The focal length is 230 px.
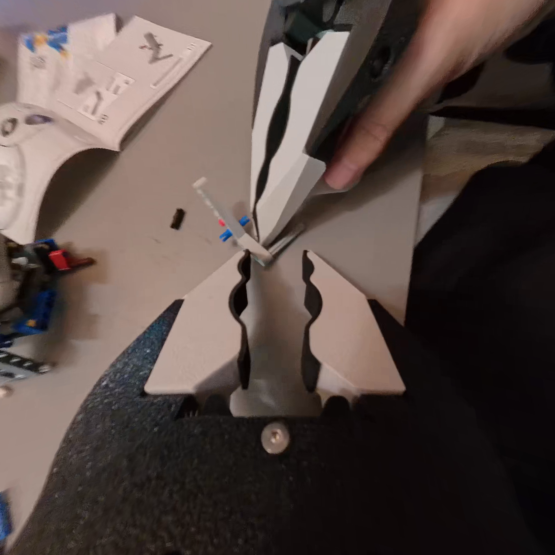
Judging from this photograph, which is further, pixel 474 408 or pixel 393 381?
pixel 474 408

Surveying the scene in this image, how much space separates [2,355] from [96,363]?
0.048m

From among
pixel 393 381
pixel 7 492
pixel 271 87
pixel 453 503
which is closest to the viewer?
pixel 453 503

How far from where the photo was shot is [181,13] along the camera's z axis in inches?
9.41

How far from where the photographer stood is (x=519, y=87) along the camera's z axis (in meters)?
0.193

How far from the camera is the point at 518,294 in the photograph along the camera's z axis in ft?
0.330

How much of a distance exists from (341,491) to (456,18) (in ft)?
0.501

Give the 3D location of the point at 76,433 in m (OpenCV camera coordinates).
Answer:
(-0.048, 0.037, 0.055)

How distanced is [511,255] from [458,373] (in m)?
0.065

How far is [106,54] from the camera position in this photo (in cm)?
23.2

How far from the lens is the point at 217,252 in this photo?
16.6 cm

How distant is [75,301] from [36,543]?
174 mm

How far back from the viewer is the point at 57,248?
17.9 centimetres

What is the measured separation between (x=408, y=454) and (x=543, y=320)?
3.48 inches

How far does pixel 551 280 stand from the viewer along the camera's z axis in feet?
0.308

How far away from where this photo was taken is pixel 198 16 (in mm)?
234

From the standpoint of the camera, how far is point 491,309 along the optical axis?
107 millimetres

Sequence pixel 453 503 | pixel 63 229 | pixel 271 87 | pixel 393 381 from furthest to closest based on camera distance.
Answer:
pixel 63 229, pixel 271 87, pixel 393 381, pixel 453 503

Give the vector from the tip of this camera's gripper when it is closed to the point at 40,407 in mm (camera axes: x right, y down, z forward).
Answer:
(-159, 102, 4)

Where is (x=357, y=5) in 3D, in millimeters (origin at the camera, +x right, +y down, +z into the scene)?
(27, -92, 79)

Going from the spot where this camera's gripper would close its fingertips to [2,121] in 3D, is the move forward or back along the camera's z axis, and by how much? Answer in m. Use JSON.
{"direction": "forward", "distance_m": 0.043}

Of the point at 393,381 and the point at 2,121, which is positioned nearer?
the point at 393,381

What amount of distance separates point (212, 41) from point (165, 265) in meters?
0.223

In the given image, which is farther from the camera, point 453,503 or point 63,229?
point 63,229

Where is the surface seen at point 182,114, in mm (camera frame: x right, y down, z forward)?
(-83, -142, 204)

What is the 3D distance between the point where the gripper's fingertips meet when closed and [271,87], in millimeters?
91

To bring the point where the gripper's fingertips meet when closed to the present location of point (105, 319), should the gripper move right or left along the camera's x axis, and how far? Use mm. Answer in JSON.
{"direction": "left", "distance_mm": 122}
